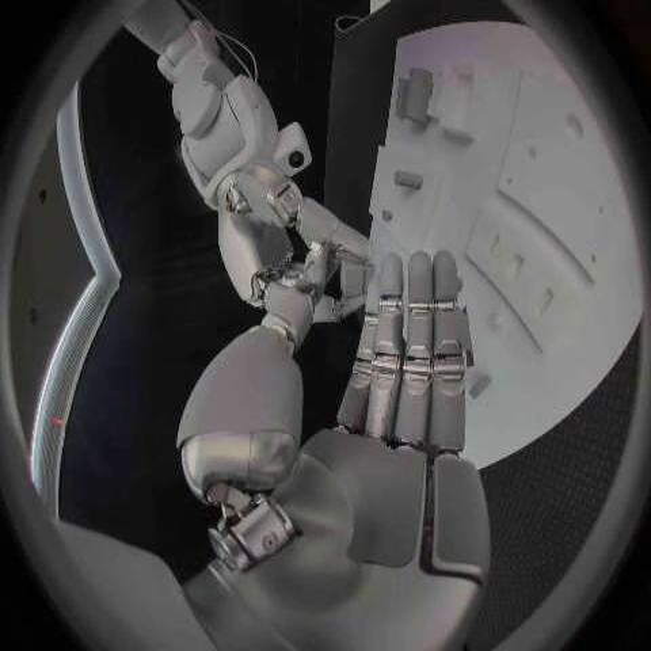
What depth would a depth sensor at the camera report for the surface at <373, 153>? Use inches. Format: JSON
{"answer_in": 11.5}

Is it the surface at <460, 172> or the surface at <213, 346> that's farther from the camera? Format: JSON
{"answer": "surface at <213, 346>"}

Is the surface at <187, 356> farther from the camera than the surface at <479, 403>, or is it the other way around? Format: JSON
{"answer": "surface at <187, 356>"}

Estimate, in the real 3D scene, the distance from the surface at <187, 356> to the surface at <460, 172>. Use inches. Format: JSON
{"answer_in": 42.8}

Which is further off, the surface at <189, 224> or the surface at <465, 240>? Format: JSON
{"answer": "surface at <189, 224>"}

